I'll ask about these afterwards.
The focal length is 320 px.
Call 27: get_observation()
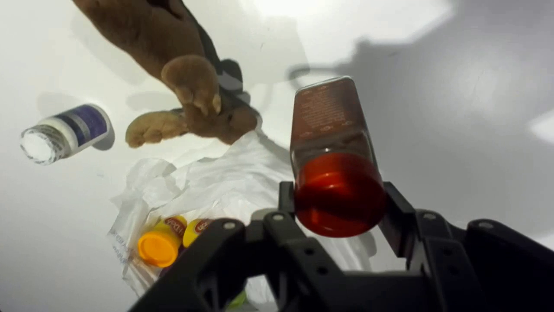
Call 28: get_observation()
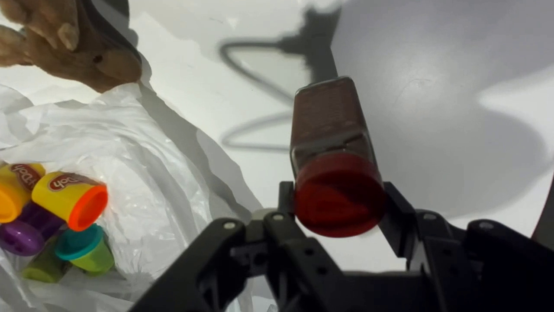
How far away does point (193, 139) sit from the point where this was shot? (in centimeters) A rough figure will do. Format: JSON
{"value_cm": 31}
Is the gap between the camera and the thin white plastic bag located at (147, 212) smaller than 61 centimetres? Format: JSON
{"value": true}
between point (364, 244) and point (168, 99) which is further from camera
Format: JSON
{"value": "point (364, 244)"}
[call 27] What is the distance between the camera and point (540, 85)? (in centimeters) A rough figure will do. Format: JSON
{"value_cm": 29}
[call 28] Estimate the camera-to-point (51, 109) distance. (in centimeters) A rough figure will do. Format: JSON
{"value_cm": 28}
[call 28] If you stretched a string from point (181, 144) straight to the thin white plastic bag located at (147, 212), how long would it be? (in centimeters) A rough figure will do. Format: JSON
{"value_cm": 10}
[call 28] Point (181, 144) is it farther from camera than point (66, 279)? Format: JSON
{"value": false}
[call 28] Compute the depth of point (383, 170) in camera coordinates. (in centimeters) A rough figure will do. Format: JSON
{"value_cm": 31}
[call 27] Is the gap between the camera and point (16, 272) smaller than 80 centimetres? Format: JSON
{"value": true}
